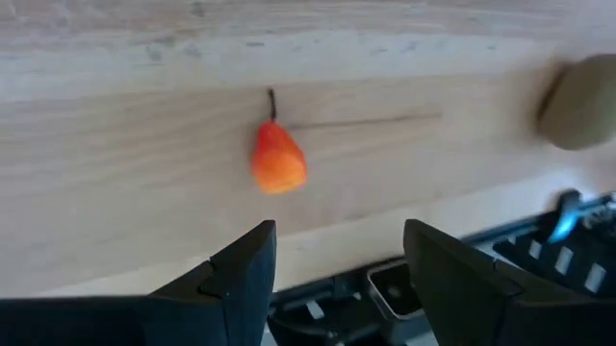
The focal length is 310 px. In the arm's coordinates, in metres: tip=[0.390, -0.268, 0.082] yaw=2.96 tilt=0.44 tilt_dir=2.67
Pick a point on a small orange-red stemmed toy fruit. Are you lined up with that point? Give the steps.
Small orange-red stemmed toy fruit: pixel (279, 162)
Going straight down, the gripper lands at: (282, 165)
Gap right in the image ≈ -0.001 m
Gap up in the image ≈ 0.001 m
Image right, in the arm's axes = (cos(yaw), sin(yaw)) = (cos(2.96), sin(2.96)) = (-0.984, 0.181)
Image up, in the arm's axes = (-sin(yaw), cos(yaw)) = (-0.181, -0.984)
Move = gap right · image right + gap up · image up = -0.001 · (-0.984, 0.181) + 0.001 · (-0.181, -0.984) = (0.001, -0.001) m
New position = tip + move = (0.390, -0.268) + (0.001, -0.001) = (0.391, -0.269) m
Length of the move = √(0.001² + (-0.001)²) = 0.001 m
Lined up (within 0.02 m)? 0.001 < 0.02, so yes
